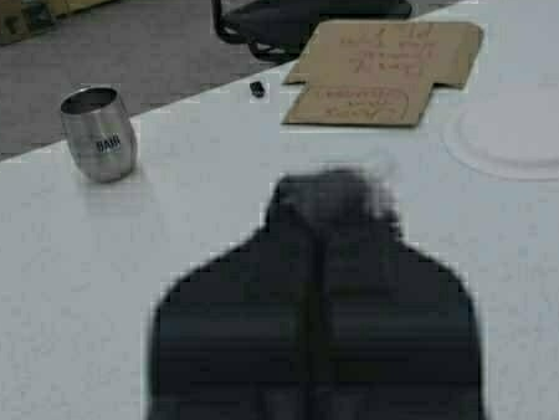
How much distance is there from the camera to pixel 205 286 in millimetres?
117

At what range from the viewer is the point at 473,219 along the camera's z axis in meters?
0.82

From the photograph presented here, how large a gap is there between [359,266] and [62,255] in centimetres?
82.5

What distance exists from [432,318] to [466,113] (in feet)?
2.96

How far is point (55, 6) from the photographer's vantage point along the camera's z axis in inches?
148.48

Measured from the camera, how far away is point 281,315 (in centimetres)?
11.1

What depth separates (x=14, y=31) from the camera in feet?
11.99

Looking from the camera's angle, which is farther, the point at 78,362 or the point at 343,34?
the point at 343,34

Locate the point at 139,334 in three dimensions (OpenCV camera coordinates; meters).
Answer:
(-0.133, 0.119, 0.785)

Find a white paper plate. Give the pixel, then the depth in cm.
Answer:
[533,131], 91.8 cm

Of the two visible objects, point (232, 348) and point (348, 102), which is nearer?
point (232, 348)

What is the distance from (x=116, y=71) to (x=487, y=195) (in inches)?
104.18

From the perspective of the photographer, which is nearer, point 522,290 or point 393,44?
point 522,290

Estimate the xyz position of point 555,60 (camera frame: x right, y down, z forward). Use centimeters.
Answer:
(37.5, -20.4, 105.2)

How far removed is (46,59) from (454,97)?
2.81 meters

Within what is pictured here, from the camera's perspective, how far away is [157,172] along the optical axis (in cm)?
101.2

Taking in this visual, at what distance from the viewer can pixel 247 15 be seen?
2.07 meters

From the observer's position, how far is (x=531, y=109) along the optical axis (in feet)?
3.13
